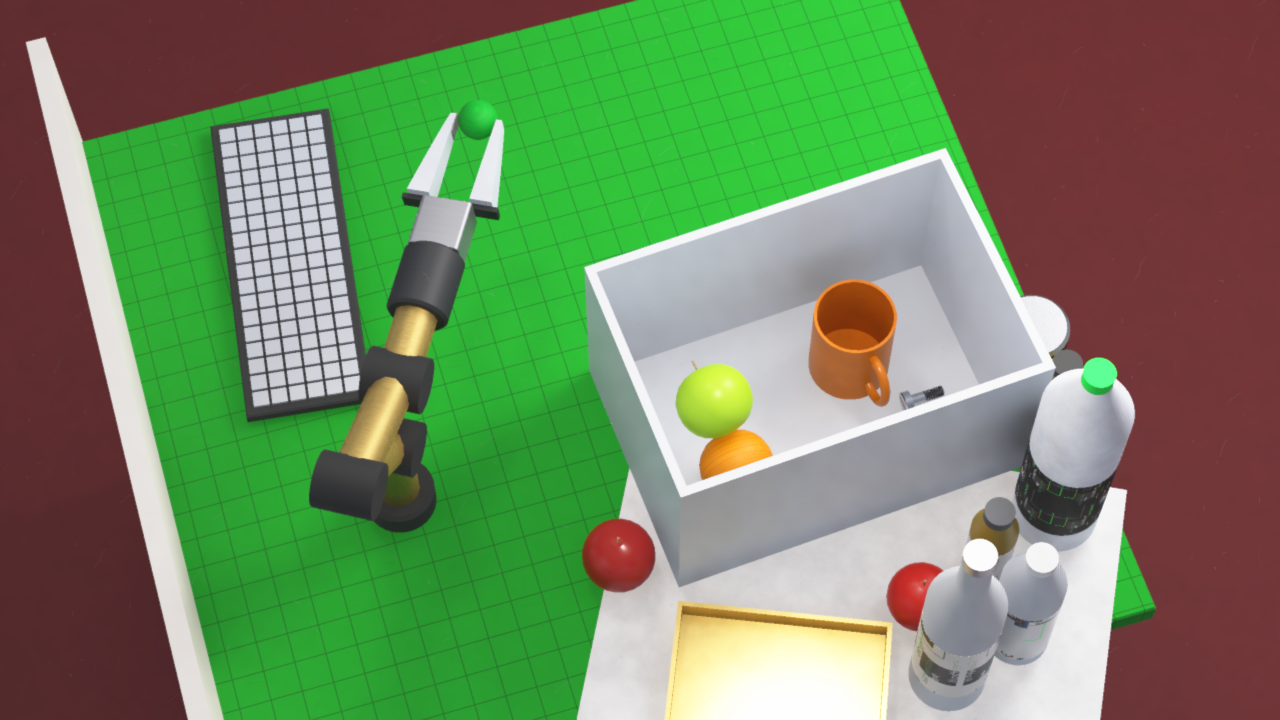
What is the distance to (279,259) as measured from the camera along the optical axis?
281.9 cm

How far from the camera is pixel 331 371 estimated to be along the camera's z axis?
2.758m

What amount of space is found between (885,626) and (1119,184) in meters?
1.409

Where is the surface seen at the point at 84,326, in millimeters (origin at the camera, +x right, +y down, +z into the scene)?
(-780, -47, 3750)

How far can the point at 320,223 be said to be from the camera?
284.2 centimetres

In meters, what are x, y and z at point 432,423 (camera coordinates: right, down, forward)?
(-0.214, 0.065, 2.750)

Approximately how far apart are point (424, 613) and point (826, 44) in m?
0.796

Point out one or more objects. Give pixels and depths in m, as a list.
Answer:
- bottle (1031, 603): 2.496 m
- keyboard (289, 264): 2.820 m

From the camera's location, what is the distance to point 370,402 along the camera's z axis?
249.1 centimetres

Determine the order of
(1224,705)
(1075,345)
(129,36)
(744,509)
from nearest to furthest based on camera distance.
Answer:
1. (744,509)
2. (1224,705)
3. (1075,345)
4. (129,36)

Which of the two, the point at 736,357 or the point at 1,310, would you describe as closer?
the point at 736,357

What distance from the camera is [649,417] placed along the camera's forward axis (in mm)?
2506

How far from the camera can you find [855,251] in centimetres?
274.3

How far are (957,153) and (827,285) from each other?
0.234 m

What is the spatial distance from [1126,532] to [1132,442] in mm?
136

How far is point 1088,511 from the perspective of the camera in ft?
8.538

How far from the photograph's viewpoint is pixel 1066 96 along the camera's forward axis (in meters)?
3.917

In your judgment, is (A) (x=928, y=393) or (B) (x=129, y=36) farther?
(B) (x=129, y=36)
